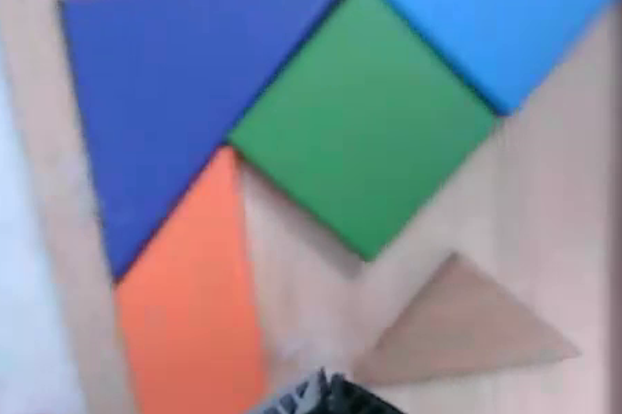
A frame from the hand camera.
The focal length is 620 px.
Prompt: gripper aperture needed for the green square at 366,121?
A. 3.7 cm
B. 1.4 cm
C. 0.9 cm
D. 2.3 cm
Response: A

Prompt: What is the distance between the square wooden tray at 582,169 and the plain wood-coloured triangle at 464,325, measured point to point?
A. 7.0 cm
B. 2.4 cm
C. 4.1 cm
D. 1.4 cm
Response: C

